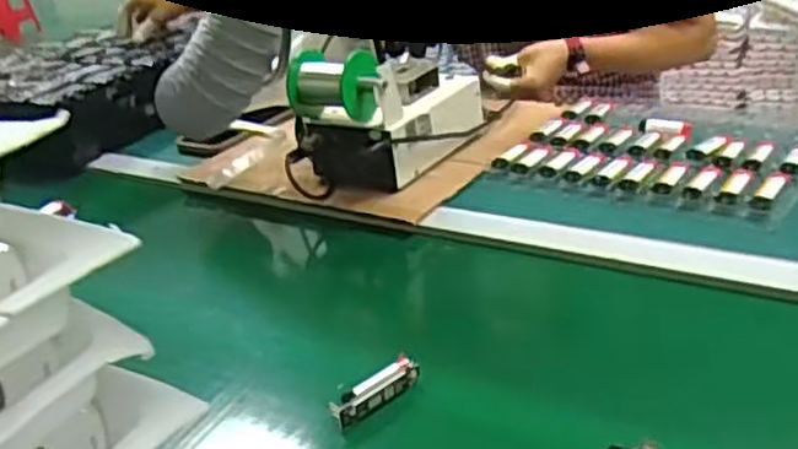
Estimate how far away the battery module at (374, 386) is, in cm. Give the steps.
Edge pixels: (336, 418), (418, 363)
True size ~ 6.6 cm
Apparent size = sqrt((418 - 336)**2 + (418 - 363)**2) = 99 px
Focal length ~ 840 px
Distance = focal length * true size / apparent size = 840 * 6.6 / 99 = 56.0 cm
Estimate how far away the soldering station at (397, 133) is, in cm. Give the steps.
Edge pixels: (294, 123), (487, 123)
True size ~ 20.7 cm
Apparent size = 487 - 294 = 193 px
Distance = focal length * true size / apparent size = 840 * 20.7 / 193 = 90.1 cm
